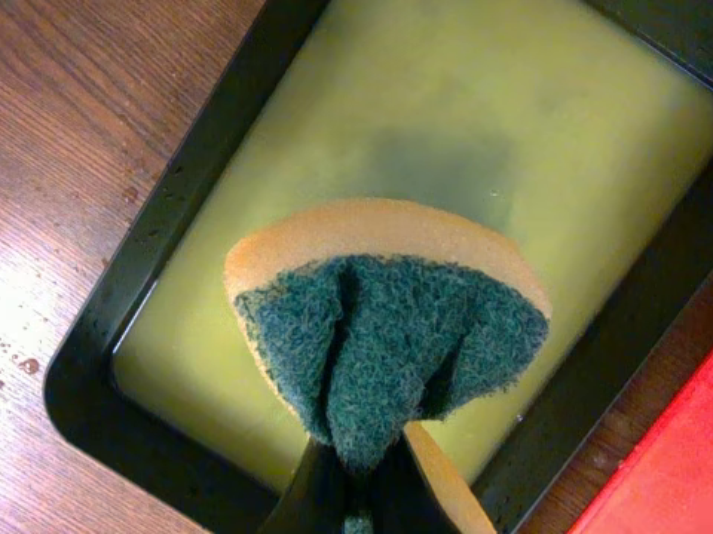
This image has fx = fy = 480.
Give a pixel on the black tray, and its distance along the optical axis in inches.
=> (192, 193), 8 inches
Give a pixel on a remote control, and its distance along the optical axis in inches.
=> Not found
